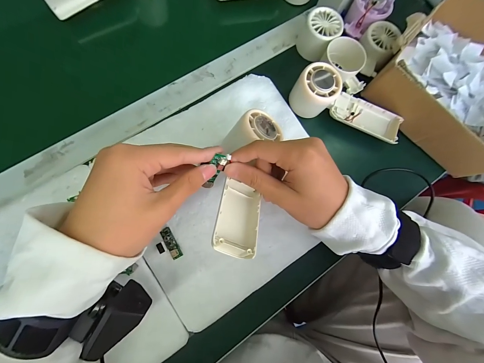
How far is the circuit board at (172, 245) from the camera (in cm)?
27.3
